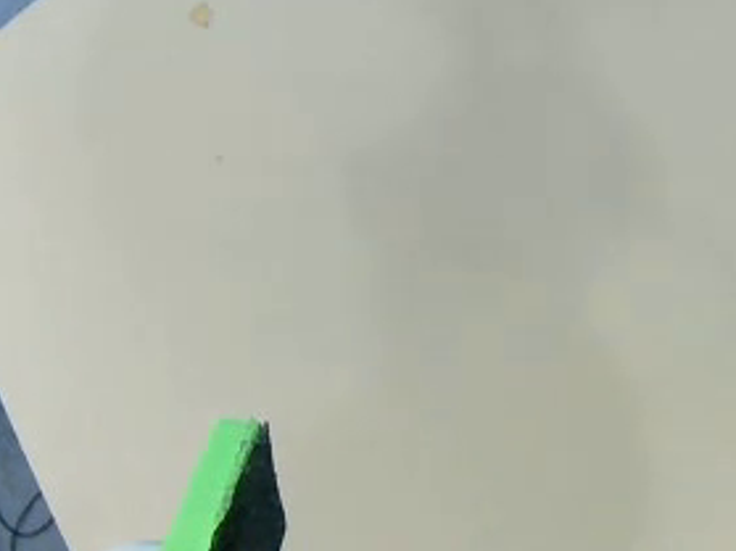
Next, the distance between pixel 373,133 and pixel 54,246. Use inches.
About 9.4in
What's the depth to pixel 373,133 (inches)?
About 22.8in
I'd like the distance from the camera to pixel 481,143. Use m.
About 0.556m
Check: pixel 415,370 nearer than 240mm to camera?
No
